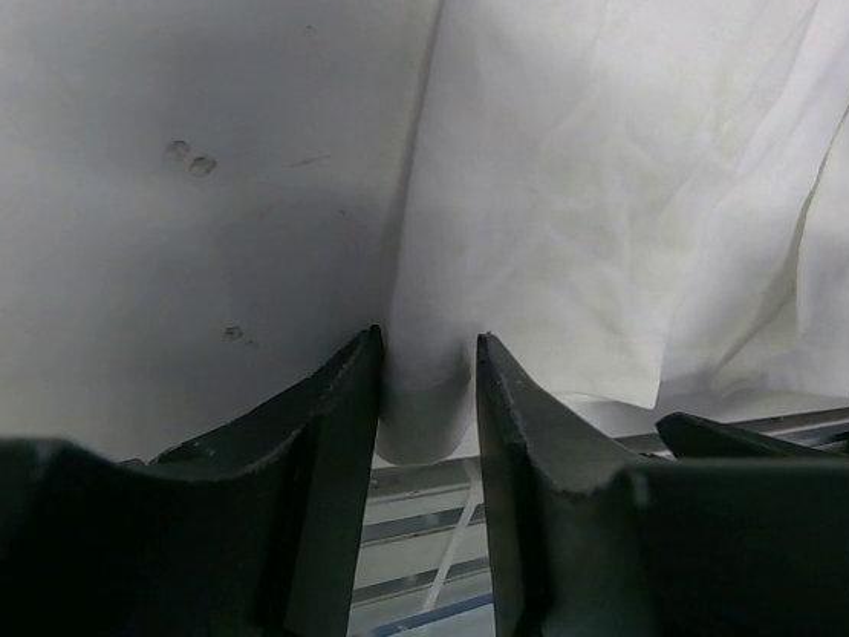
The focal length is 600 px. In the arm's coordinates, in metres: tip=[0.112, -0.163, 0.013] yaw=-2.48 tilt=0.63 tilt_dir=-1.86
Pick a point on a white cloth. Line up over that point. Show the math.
White cloth: pixel (652, 69)
Where the gripper would land: (426, 344)
Error right in the picture ≈ 0.065 m
Error up in the picture ≈ 0.059 m
Picture right, in the arm's axes = (cos(yaw), sin(yaw)) = (cos(-2.48), sin(-2.48)) = (-0.789, -0.614)
Picture up, in the arm's axes = (-sin(yaw), cos(yaw)) = (0.614, -0.789)
Move = error right * picture right + error up * picture up = 0.065 * (-0.789, -0.614) + 0.059 * (0.614, -0.789) = (-0.015, -0.086) m
New position = tip + move = (0.112, -0.163) + (-0.015, -0.086) = (0.097, -0.249) m
Distance to move = sqrt((-0.015)^2 + (-0.086)^2) = 0.087 m
Lined up to begin with (within 0.02 m)? 0.087 >= 0.02, so no
